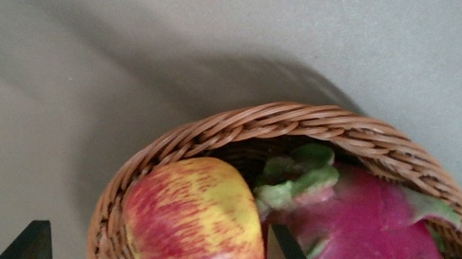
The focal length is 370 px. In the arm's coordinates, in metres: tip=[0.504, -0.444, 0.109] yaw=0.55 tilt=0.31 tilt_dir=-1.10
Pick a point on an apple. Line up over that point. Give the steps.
Apple: at (190, 212)
Spot straight below the gripper: (160, 244)
Offset right in the picture ≈ 0.014 m
Offset up in the picture ≈ 0.014 m
Picture right, in the arm's axes = (cos(yaw), sin(yaw)) = (cos(0.55), sin(0.55)) = (0.853, 0.523)
Picture up, in the arm's axes = (-sin(yaw), cos(yaw)) = (-0.523, 0.853)
Move = offset right · picture right + offset up · picture up = 0.014 · (0.853, 0.523) + 0.014 · (-0.523, 0.853) = (0.005, 0.019) m
Goal = tip + move = (0.504, -0.444) + (0.005, 0.019) = (0.509, -0.425) m
Distance to move = √(0.005² + 0.019²) = 0.01965 m
Lined up before the move (within 0.02 m)? 0.01965 < 0.02, so yes
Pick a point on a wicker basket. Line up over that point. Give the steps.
Wicker basket: at (242, 137)
Spot straight below the gripper: (160, 244)
Offset right in the picture ≈ 0.041 m
Offset up in the picture ≈ 0.029 m
Picture right, in the arm's axes = (cos(yaw), sin(yaw)) = (cos(0.55), sin(0.55)) = (0.853, 0.523)
Picture up, in the arm's axes = (-sin(yaw), cos(yaw)) = (-0.523, 0.853)
Move = offset right · picture right + offset up · picture up = 0.041 · (0.853, 0.523) + 0.029 · (-0.523, 0.853) = (0.020, 0.046) m
Goal = tip + move = (0.504, -0.444) + (0.020, 0.046) = (0.524, -0.398) m
Distance to move = √(0.020² + 0.046²) = 0.050 m
Lined up before the move (within 0.02 m)? 0.050 ≥ 0.02, so no
